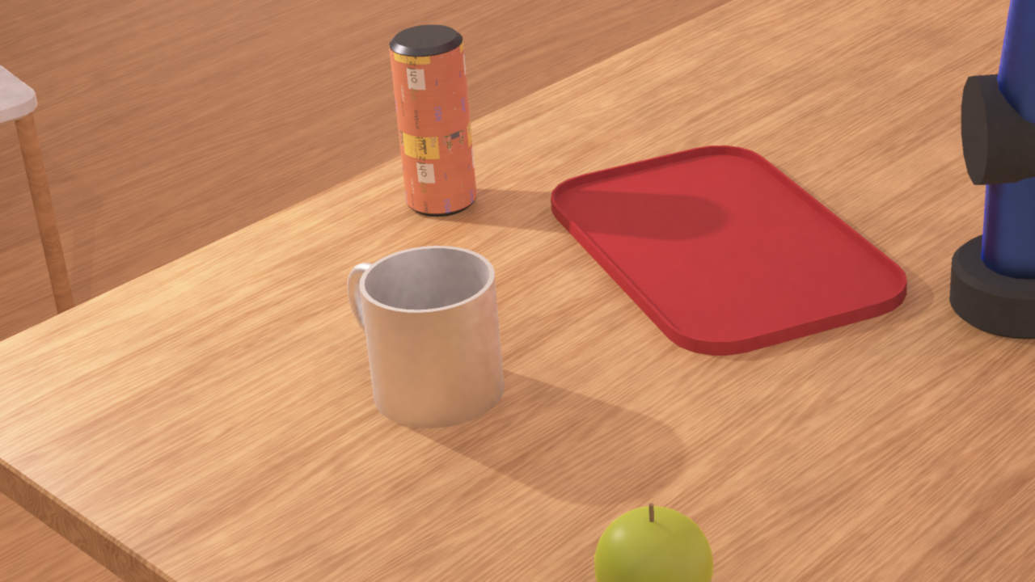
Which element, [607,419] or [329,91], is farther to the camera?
[329,91]

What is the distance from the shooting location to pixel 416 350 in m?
1.077

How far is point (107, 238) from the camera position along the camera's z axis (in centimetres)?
327.5

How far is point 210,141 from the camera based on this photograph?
11.846 feet

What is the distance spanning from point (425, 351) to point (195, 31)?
3.211 meters

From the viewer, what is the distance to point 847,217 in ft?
4.275

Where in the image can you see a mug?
(431, 345)

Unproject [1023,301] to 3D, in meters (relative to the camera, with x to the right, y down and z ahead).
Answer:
(0.314, 0.006, 1.128)

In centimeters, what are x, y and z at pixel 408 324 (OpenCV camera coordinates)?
(-6.4, 2.0, 106.9)

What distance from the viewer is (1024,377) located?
110.8 centimetres

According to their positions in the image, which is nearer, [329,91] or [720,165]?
[720,165]

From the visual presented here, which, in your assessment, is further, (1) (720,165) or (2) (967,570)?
(1) (720,165)

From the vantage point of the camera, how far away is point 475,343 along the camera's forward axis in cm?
108.7

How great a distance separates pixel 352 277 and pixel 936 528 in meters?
0.394

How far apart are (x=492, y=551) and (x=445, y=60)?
425 millimetres

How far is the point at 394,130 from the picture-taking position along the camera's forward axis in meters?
3.598

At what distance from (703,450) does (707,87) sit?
530mm

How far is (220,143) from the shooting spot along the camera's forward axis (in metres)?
3.601
